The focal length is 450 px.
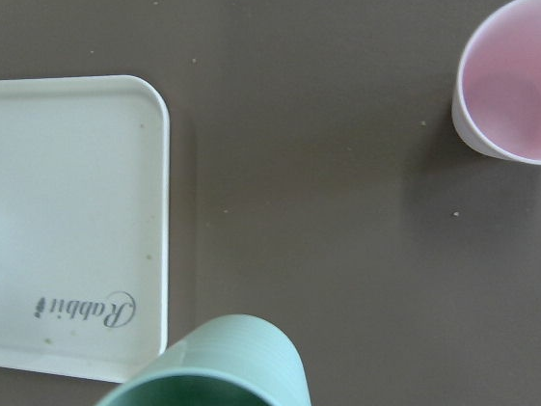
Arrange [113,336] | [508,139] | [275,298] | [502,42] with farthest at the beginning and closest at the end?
[113,336]
[275,298]
[508,139]
[502,42]

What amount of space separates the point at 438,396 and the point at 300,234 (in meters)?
0.135

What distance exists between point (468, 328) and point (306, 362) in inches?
4.21

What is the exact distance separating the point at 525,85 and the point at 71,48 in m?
0.319

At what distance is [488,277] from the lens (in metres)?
0.277

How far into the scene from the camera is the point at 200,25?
0.317 meters

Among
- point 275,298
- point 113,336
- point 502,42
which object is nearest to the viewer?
point 502,42

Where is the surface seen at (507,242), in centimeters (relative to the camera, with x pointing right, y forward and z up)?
(14.6, 27.4, -2.4)

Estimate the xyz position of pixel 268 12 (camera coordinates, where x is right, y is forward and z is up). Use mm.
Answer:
(-1, 305, 132)

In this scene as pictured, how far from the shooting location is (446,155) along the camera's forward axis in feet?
0.922

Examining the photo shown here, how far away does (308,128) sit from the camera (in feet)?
0.987

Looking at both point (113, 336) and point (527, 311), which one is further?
point (113, 336)

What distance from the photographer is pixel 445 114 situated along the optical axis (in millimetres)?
281

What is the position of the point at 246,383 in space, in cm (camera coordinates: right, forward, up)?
(-0.8, 14.6, -5.9)

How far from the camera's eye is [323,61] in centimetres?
29.7

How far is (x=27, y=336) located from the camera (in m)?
0.353

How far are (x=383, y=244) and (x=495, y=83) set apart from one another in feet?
0.397

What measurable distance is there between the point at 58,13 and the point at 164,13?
90 mm

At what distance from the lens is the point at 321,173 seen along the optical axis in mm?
299

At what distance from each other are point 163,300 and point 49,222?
0.111m

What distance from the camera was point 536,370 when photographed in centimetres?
27.2

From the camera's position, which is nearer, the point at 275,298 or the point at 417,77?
the point at 417,77

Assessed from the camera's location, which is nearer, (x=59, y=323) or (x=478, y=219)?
(x=478, y=219)
